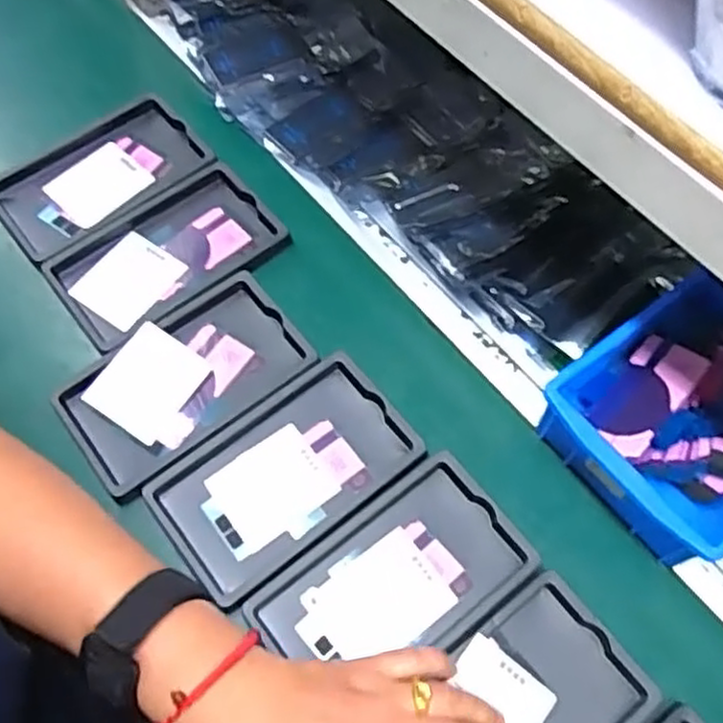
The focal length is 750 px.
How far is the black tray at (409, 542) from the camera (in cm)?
44.9
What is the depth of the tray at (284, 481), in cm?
47.8
